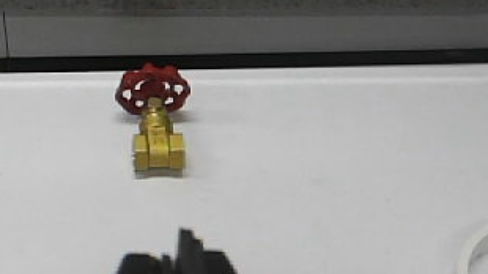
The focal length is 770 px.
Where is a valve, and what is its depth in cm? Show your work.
Position in the image: (150, 90)
Edges: (152, 65), (152, 169)
Apparent size = 169 − 65 = 104 px
Actual size ≈ 7.1 cm
Distance = focal length × actual size / apparent size = 770 × 7.1 / 104 = 52.6 cm
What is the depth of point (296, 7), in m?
0.57
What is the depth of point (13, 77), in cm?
59.1
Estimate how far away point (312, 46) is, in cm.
61.7
